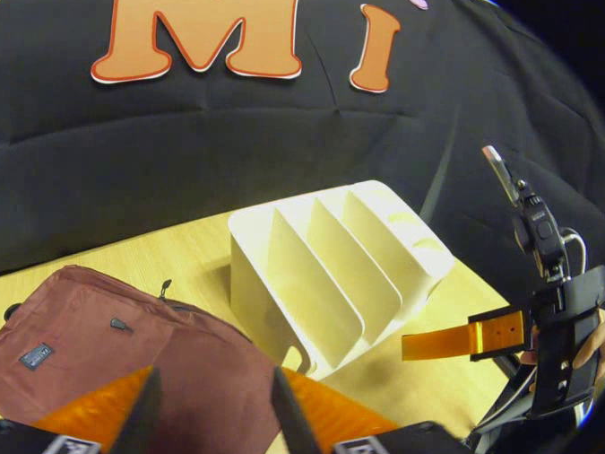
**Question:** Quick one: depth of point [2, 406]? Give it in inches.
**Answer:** I'd estimate 4.9 in.

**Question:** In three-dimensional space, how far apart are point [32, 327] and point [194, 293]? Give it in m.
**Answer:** About 0.284 m.

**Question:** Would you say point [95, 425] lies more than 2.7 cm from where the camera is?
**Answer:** Yes

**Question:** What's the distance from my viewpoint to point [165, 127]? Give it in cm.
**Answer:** The camera is 41.5 cm from point [165, 127].

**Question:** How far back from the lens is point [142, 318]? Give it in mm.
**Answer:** It's roughly 333 mm from the lens.

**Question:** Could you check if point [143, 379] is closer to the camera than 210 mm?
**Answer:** Yes

